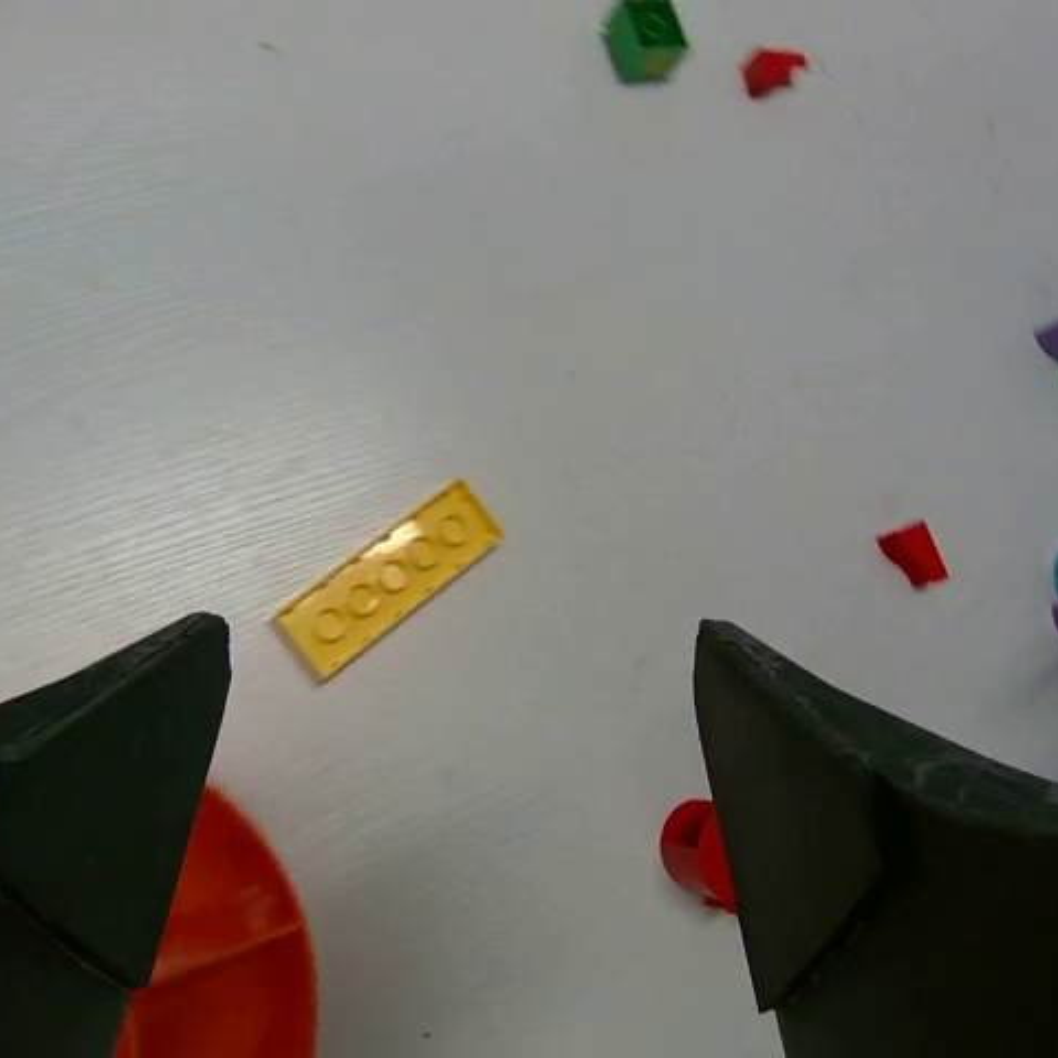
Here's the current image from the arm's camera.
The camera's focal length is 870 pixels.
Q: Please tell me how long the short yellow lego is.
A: Approximately 96 mm.
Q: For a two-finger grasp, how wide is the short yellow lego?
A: I'd put it at 32 mm.
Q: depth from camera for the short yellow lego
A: Somewhere near 339 mm.
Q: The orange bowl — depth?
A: Its depth is about 235 mm.
